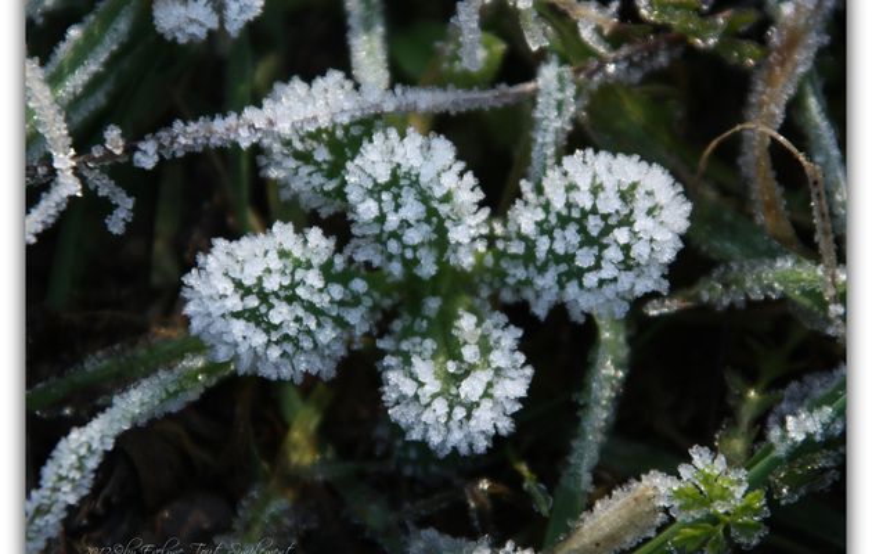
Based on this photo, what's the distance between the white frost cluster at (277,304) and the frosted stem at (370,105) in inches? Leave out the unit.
0.5
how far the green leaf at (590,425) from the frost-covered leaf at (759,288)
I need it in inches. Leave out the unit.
0.5
